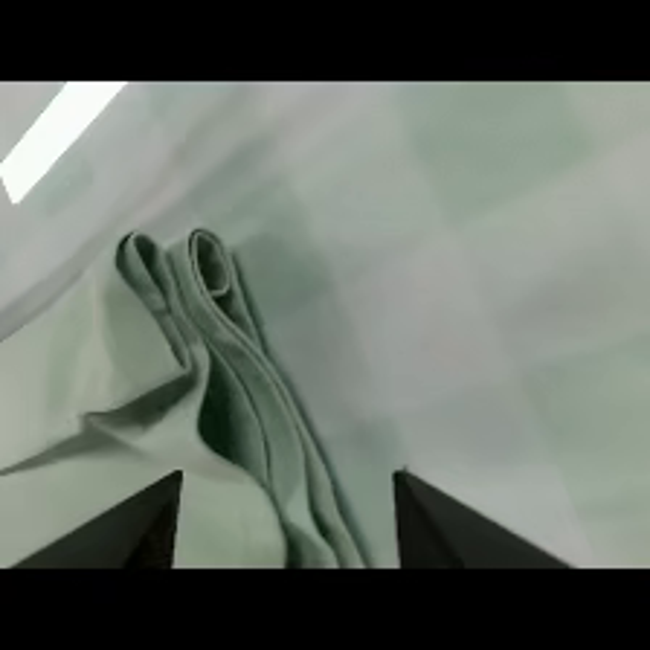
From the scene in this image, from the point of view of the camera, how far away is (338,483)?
0.223m

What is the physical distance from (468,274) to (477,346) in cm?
2.0

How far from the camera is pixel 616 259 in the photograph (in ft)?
0.517

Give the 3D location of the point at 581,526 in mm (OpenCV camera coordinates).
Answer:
(77, 43, 171)

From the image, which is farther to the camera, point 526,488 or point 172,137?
point 172,137

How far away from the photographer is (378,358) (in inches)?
7.92

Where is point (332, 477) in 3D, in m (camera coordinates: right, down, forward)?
(0.017, 0.039, 0.224)

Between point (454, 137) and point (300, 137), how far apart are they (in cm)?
5.0

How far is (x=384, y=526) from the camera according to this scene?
0.702ft

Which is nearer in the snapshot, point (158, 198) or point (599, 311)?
point (599, 311)

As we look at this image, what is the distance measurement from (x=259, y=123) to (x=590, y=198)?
10.4cm

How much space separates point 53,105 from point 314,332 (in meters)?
0.153

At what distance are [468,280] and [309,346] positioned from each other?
0.194ft

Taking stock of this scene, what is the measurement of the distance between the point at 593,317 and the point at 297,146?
0.329 ft

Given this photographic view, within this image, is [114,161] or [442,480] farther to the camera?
[114,161]

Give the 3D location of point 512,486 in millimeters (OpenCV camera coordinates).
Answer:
(63, 34, 181)

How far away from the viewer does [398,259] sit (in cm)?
19.2

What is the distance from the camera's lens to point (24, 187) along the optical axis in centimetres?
29.7

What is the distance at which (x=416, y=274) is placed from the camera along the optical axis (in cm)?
18.9

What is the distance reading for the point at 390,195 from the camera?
7.49 inches

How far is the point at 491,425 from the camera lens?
0.182 m
